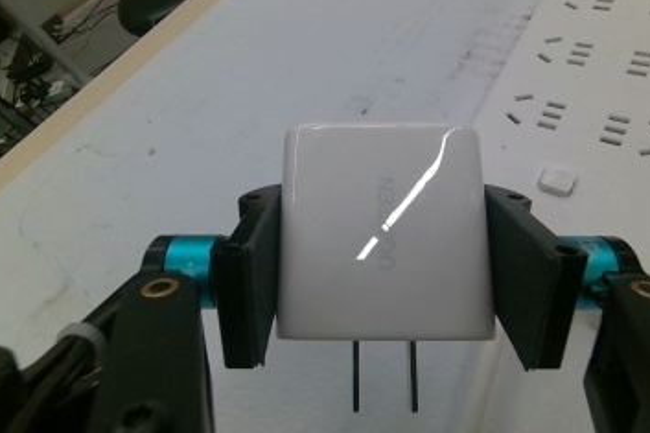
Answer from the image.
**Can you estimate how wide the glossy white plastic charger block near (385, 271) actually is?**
roughly 4.0 cm

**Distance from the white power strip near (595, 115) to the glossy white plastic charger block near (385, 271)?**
roughly 14.8 cm

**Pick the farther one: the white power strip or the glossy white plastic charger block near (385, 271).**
the white power strip

